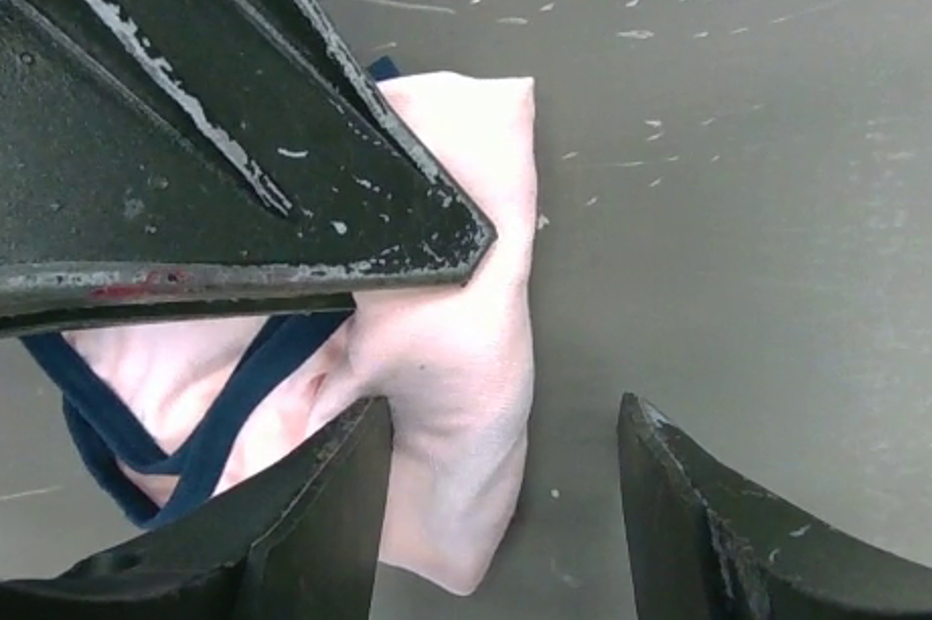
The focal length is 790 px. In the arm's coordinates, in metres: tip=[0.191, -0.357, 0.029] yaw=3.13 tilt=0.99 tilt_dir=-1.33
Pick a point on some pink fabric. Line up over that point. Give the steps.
Pink fabric: at (440, 351)
Where the gripper would land: (499, 419)
Gap right in the image ≈ -0.006 m
Gap up in the image ≈ 0.012 m
Image right, in the arm's axes = (cos(yaw), sin(yaw)) = (cos(3.13), sin(3.13)) = (-1.000, 0.012)
Image up, in the arm's axes = (-sin(yaw), cos(yaw)) = (-0.012, -1.000)
Move = gap right × image right + gap up × image up = -0.006 × (-1.000, 0.012) + 0.012 × (-0.012, -1.000) = (0.006, -0.012) m
Goal = tip + move = (0.191, -0.357) + (0.006, -0.012) = (0.197, -0.369) m
Distance to move = √(0.006² + (-0.012)²) = 0.013 m
Lined up before the move (within 0.02 m)? 0.013 < 0.02, so yes
